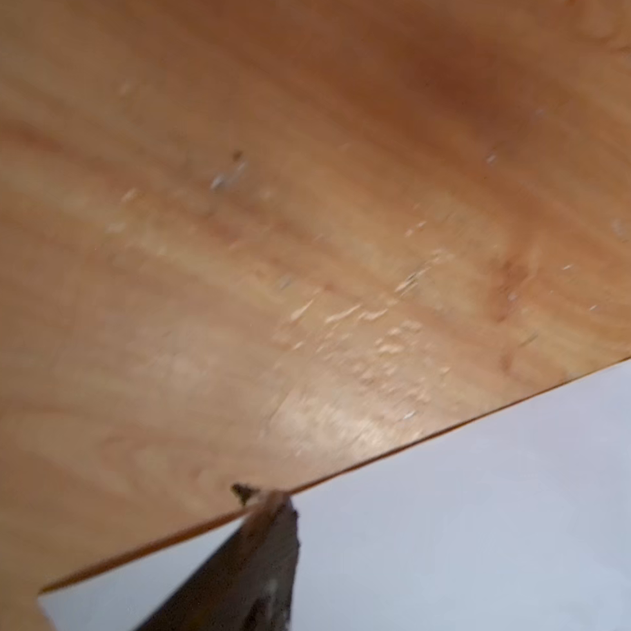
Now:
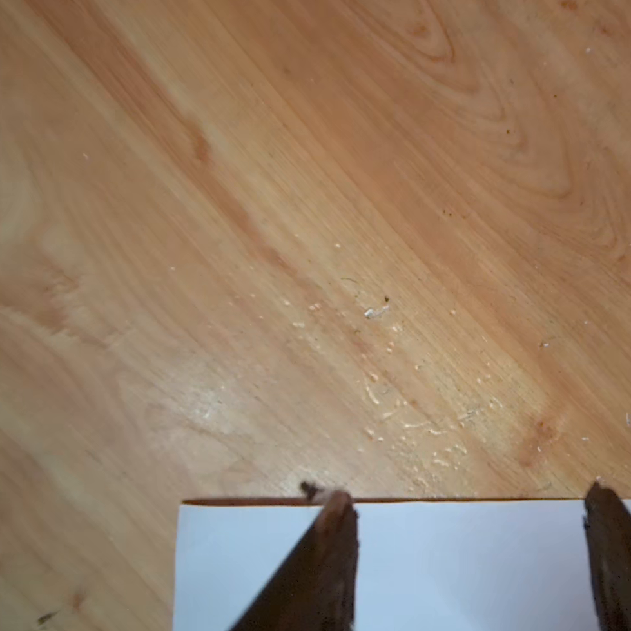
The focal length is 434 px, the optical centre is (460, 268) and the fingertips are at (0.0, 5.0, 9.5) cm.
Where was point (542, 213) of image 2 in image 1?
out of view
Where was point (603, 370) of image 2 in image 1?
[575, 173]
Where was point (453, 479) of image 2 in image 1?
[412, 364]
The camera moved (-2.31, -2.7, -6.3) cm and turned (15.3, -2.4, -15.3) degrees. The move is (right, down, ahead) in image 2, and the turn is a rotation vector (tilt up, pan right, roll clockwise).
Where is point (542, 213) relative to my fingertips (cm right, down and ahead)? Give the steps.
In image 1: out of view, so can't triangulate
Depth ~ 22.3 cm
Right of the camera = (x - centre x) * depth / focal length = (542 - 460) * 22.3 / 434 = 4.2 cm
Down from the camera = (y - centre y) * depth / focal length = (213 - 268) * 22.3 / 434 = -2.8 cm
From the fingertips = (right, down, depth) - fingertips = (4.2, -2.8, 22.3) - (0.0, 5.0, 9.5) = (4.2, -7.8, 12.8) cm
If I closed now, would that point be between the fingertips? no
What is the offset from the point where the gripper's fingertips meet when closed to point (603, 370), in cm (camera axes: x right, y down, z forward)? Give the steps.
In image 1: (575, 173)
Lens distortion: small, but non-square pixels can throw off triangulation
Depth ~ 23.0 cm
Right of the camera ~ 7.6 cm
Down from the camera ~ 5.1 cm
From the fingertips = (right, down, depth) - fingertips = (7.6, 5.1, 23.0) - (0.0, 5.0, 9.5) = (7.6, 0.1, 13.5) cm
If I closed now, would that point be between the fingertips? no
